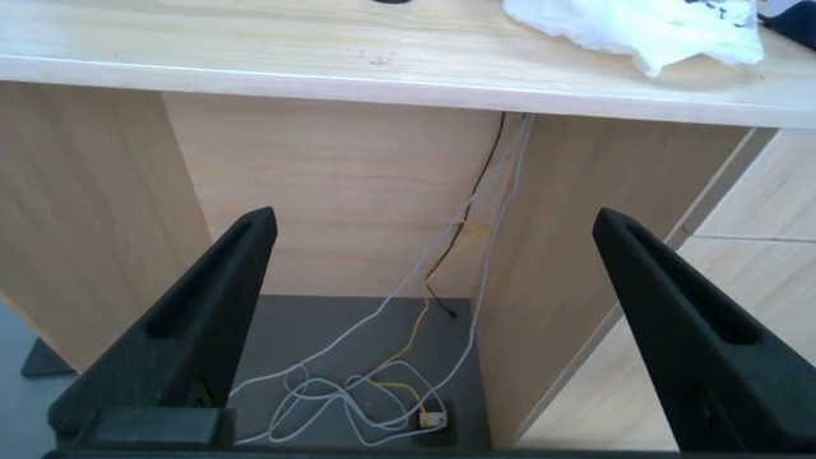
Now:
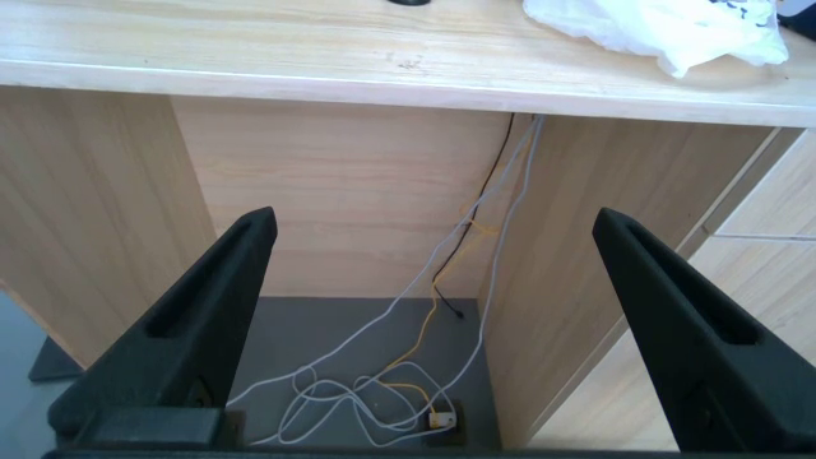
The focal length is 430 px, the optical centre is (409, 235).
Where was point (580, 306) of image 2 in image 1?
[568, 306]
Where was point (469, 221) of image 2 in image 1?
[461, 220]
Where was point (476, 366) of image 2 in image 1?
[467, 366]
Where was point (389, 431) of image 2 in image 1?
[379, 430]
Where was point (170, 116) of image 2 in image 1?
[161, 114]
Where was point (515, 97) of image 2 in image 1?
[487, 95]
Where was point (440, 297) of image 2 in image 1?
[433, 297]
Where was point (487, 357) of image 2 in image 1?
[479, 357]
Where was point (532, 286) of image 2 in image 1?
[522, 286]
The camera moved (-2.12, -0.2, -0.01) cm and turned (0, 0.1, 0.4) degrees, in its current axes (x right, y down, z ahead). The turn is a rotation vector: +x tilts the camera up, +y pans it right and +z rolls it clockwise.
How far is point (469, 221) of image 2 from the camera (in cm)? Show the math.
In image 1: (461, 220)
Lens distortion: small
With the camera's turn undone = (461, 220) rotated by (0, -0.1, -0.4) degrees = (460, 220)
Parallax in x = 460 - 469 = -9 px, too small to triangulate
Estimated depth ≈ 109.8 cm
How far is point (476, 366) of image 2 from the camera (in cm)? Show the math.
In image 1: (467, 366)
Lens distortion: small
With the camera's turn undone = (467, 366) rotated by (0, -0.1, -0.4) degrees = (467, 366)
Parallax in x = 467 - 476 = -9 px, too small to triangulate
Estimated depth ≈ 121.1 cm
